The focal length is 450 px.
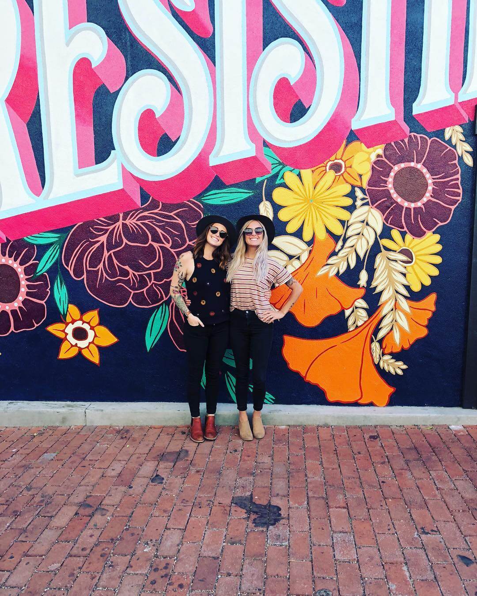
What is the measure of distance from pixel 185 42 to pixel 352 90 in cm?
162

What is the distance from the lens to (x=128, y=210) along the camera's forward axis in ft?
14.6

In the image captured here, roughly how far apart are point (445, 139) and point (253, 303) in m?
2.38

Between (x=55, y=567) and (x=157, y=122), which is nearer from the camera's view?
(x=55, y=567)

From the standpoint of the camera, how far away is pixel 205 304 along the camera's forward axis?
13.0 ft

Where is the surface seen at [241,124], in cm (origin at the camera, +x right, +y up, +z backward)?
(3, 165, -426)

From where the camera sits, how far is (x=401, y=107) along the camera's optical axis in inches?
165

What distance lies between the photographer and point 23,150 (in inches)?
175

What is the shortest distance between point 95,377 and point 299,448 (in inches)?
87.2

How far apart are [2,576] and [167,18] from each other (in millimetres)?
4576

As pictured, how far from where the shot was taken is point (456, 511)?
3.11 meters

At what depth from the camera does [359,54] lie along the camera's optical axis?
4.12m

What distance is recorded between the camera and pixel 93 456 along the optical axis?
391 cm

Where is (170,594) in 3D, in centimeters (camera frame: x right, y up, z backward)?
(-37, -163, -246)

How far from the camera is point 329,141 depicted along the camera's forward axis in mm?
4246

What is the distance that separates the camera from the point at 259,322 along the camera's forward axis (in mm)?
4035

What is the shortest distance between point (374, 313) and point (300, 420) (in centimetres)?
129

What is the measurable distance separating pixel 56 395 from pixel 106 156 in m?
2.53

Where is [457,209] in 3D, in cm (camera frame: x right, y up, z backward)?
(209, 85, -427)
